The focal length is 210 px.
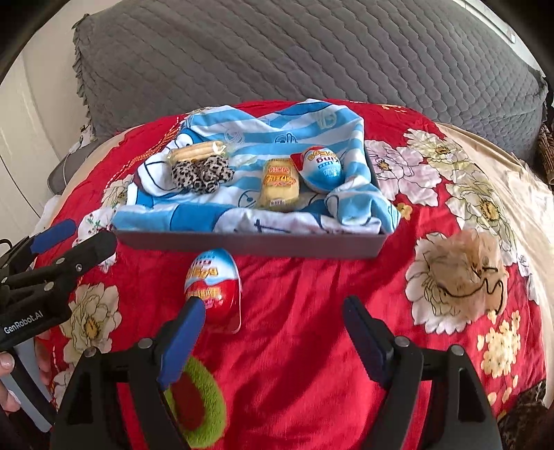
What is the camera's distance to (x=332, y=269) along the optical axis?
18.3 cm

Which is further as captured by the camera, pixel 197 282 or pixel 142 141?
pixel 142 141

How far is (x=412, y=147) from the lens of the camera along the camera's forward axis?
277 millimetres

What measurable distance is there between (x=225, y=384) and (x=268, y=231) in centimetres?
12.9

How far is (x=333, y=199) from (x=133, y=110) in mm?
715

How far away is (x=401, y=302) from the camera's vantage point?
151 millimetres

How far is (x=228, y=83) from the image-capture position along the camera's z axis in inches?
17.98

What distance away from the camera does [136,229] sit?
19.6 cm

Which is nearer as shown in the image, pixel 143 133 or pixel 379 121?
pixel 379 121

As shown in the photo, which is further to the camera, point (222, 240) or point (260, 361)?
point (222, 240)

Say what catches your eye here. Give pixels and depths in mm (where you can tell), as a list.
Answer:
- yellow cake packet (280,182): 211 mm
- green scrunchie (198,405)
- dark tray (249,243): 185 mm
- bedspread (312,346): 144 mm
- leopard scrunchie (201,173): 224 mm
- tan scrunchie (459,274)

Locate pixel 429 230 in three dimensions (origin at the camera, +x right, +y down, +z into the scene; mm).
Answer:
(163, -12, 183)

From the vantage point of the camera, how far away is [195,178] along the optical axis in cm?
22.4

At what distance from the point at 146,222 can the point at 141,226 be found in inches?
0.43

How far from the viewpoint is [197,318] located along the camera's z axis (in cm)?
10.1

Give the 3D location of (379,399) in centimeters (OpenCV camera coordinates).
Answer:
(7.9, 11.9, 11.3)

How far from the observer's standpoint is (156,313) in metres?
0.176

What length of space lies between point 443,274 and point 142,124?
81.1 centimetres
